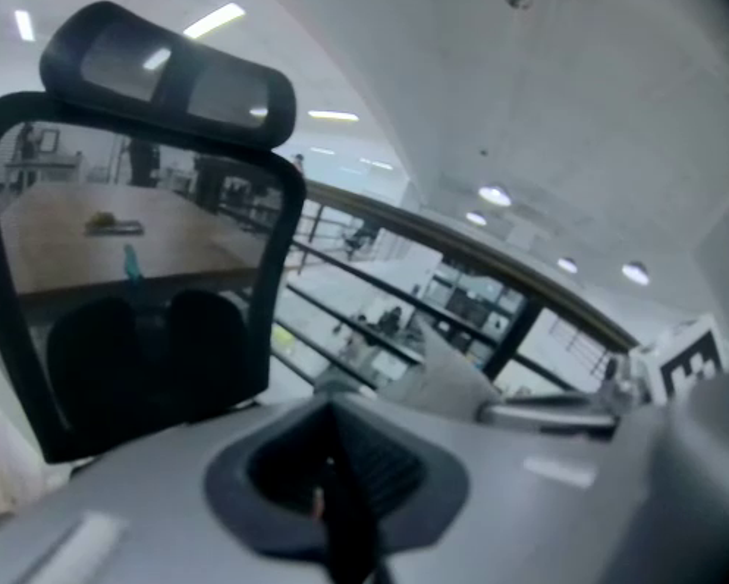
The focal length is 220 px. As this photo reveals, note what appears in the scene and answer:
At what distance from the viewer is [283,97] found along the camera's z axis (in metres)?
0.257

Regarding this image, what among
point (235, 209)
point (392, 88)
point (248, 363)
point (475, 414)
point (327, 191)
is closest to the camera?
point (475, 414)

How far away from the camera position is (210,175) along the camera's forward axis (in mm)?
244

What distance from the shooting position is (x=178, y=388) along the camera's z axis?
264 mm

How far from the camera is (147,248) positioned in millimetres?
196

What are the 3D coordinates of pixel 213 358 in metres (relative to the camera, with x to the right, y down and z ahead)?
(-0.249, 0.116, 0.309)

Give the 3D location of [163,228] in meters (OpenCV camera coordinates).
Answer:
(-0.258, -0.084, 0.208)

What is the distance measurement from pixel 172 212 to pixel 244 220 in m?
0.114

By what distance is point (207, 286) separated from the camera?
0.917ft

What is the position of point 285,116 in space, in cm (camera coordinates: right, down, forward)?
(-11.3, -27.5, 27.2)

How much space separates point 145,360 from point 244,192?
0.296m

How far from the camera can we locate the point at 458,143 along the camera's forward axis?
10.570 feet

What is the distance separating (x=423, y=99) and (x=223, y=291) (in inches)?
124.58

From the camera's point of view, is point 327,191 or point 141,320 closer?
point 141,320

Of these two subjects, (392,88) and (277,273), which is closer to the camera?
(277,273)

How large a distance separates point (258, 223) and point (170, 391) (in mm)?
319

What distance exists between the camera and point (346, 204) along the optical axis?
26.35 inches

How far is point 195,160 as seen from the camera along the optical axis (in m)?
0.220

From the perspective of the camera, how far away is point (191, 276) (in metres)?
0.255

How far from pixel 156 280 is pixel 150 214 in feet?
0.290

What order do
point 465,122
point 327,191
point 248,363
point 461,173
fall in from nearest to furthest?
point 248,363 → point 327,191 → point 465,122 → point 461,173

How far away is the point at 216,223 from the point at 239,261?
0.074 meters
